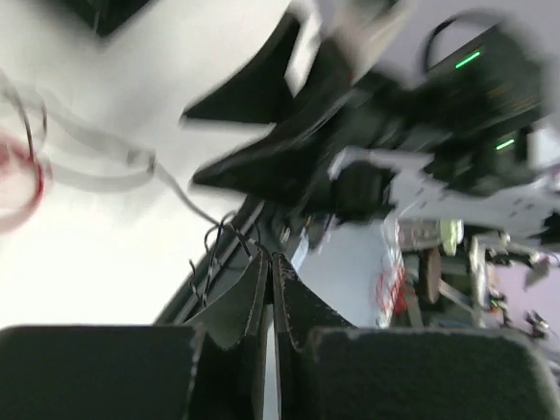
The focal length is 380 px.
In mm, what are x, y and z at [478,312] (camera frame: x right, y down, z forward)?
(1555, 803, 2936)

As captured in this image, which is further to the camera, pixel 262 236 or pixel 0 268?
pixel 262 236

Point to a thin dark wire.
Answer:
(216, 236)

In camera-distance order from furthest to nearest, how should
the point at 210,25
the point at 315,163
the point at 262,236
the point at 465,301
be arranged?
the point at 465,301 > the point at 262,236 > the point at 210,25 > the point at 315,163

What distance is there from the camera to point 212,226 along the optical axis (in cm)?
44.6

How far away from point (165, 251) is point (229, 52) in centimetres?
25.4

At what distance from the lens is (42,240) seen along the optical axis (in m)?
0.285

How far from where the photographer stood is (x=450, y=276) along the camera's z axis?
3094mm

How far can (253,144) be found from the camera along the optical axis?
0.824ft

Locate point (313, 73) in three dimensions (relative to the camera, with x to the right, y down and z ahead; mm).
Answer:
(25, -102, 282)

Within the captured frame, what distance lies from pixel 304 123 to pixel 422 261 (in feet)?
6.680

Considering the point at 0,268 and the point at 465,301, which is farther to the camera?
the point at 465,301

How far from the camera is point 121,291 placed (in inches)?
13.49

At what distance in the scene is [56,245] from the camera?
0.293 metres

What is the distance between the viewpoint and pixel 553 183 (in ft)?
1.192

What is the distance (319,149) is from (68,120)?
0.675 ft

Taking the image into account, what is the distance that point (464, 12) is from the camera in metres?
0.610

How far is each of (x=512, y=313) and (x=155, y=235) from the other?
4.002 metres
